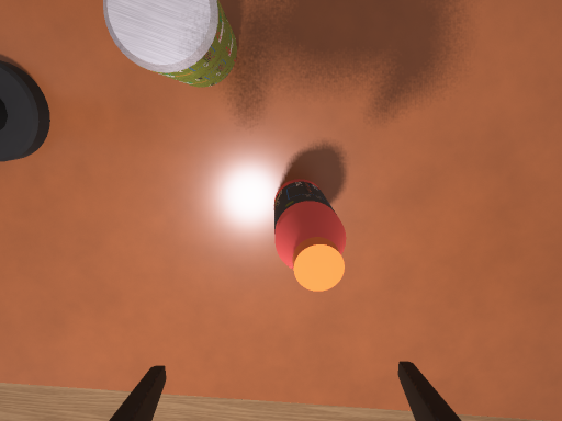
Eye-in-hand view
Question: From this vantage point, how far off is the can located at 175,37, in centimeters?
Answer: roughly 20.4 centimeters

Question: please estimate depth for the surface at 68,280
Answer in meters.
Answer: roughly 0.374 meters

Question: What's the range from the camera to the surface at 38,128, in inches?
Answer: roughly 12.5 inches

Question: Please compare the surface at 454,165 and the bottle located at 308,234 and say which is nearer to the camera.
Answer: the bottle located at 308,234

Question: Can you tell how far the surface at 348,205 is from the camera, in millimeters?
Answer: roughly 360 millimeters

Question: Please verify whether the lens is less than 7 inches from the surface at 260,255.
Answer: no

